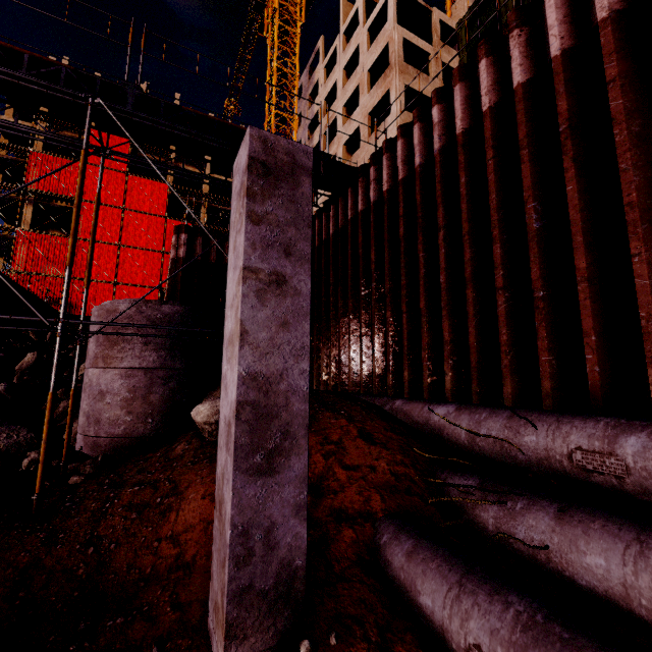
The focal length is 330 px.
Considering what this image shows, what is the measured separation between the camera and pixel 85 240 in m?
32.0

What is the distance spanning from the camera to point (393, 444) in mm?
4340

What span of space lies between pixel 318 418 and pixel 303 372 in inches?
113

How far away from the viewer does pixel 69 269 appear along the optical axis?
17.0ft

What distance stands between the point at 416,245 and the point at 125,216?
36.9 meters

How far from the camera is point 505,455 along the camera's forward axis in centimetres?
362

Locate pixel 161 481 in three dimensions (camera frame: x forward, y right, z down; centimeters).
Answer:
(491, -248, 234)

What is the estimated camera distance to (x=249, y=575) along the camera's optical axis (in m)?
2.30

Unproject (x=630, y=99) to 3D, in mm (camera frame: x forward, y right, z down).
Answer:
(3465, 3232, -2409)

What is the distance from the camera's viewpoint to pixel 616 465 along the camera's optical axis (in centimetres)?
272

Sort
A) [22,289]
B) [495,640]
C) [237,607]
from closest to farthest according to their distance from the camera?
[495,640] < [237,607] < [22,289]

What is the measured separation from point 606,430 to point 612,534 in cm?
89

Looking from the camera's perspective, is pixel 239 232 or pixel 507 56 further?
pixel 507 56

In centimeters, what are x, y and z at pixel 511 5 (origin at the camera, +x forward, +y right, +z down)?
(600, 342, -590)

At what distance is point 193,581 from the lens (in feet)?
10.8

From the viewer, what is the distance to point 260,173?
276 centimetres

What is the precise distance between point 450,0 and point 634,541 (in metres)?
42.5

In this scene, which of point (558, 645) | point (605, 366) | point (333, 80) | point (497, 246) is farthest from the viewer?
point (333, 80)

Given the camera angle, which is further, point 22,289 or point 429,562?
point 22,289

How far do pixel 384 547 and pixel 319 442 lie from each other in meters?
1.88

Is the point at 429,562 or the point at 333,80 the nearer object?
the point at 429,562

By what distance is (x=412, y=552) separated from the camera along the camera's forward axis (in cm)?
268

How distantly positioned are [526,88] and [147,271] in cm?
3667
